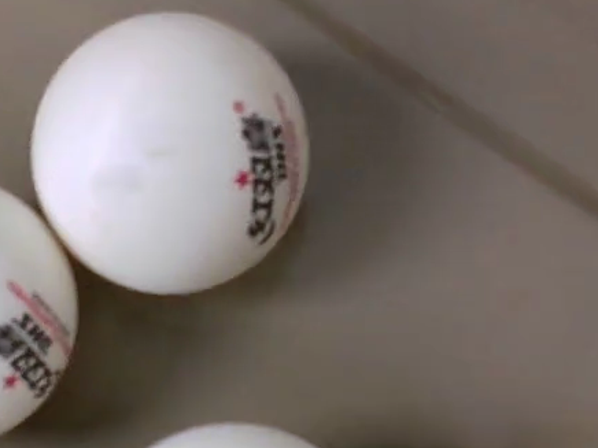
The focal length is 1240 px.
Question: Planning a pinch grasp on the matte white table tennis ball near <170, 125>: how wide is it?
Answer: 3.9 cm

